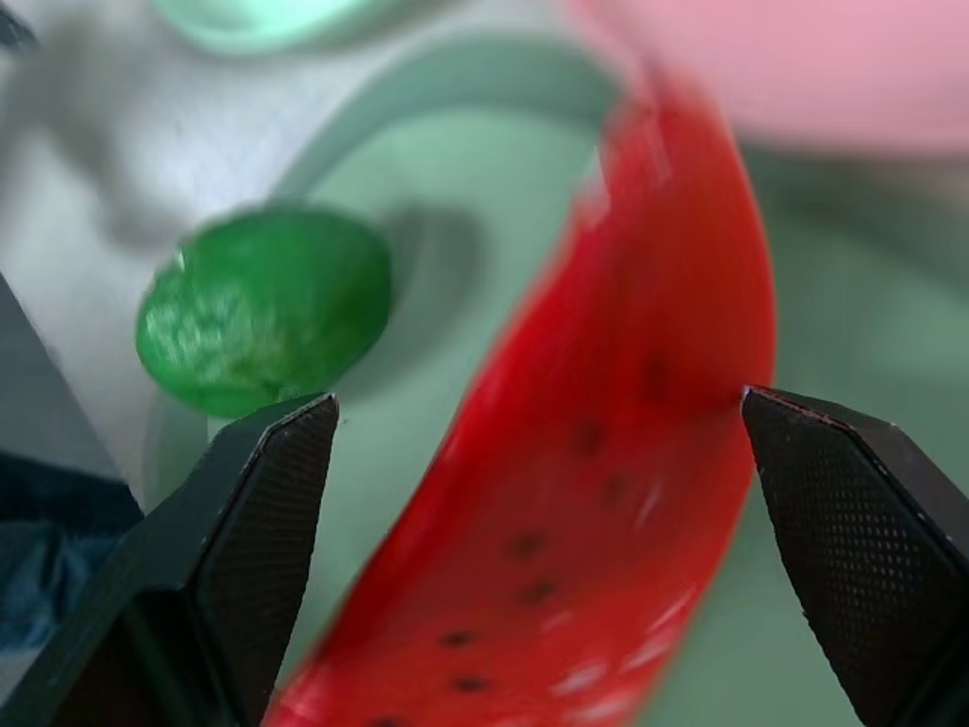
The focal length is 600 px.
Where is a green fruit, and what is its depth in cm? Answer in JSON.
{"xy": [267, 303], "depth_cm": 14.7}
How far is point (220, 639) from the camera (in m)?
0.060
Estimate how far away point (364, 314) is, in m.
0.160
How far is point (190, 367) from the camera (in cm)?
15.1
